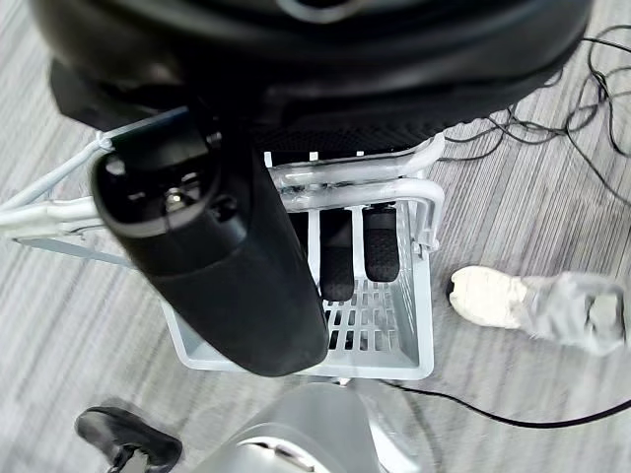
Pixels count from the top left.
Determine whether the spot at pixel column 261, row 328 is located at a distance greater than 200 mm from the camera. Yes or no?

no

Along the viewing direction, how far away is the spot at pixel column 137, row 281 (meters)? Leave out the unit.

0.670

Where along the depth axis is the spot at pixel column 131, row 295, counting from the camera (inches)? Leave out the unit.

26.2

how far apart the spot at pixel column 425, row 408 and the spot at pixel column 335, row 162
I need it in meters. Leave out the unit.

0.669

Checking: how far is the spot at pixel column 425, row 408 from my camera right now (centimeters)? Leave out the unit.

61.7

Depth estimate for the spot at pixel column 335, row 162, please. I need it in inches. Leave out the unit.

4.1

